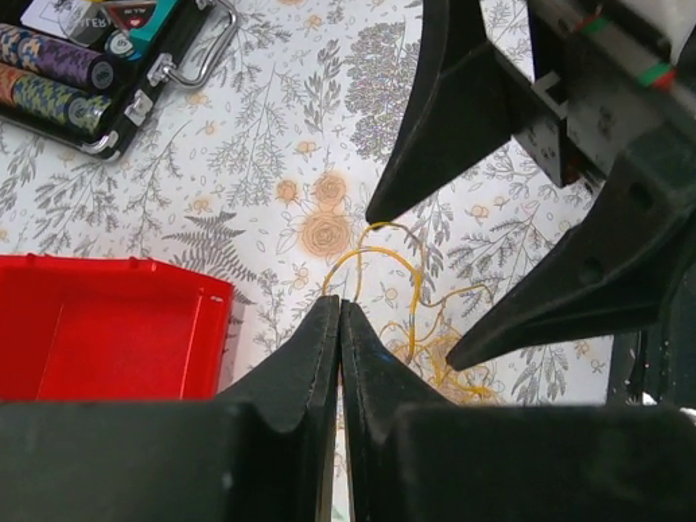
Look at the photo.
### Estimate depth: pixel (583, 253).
15.7 cm

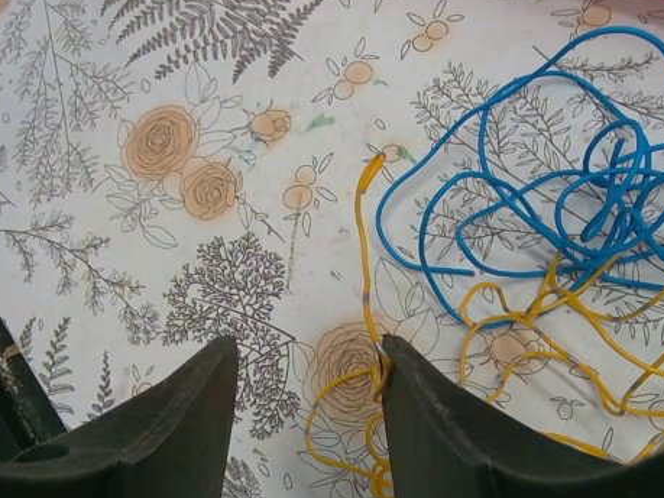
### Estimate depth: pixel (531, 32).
23.1 cm

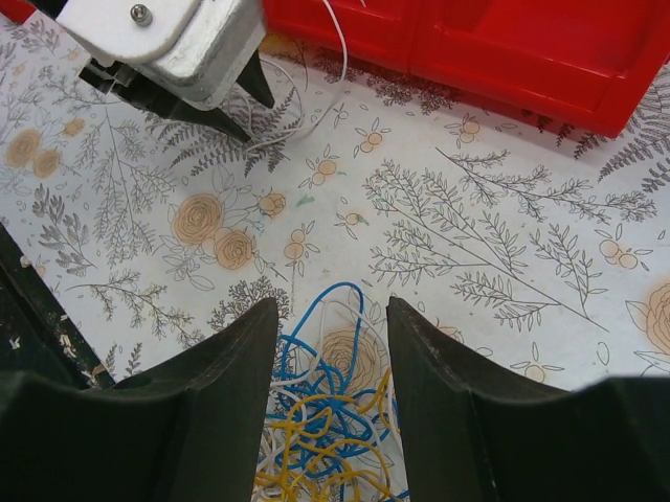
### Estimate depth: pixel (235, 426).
8.8 cm

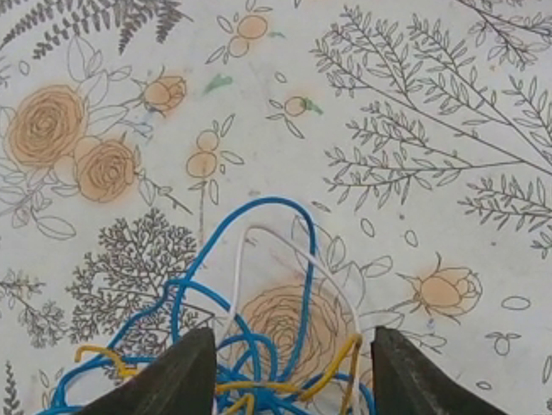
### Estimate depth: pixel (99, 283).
25.5 cm

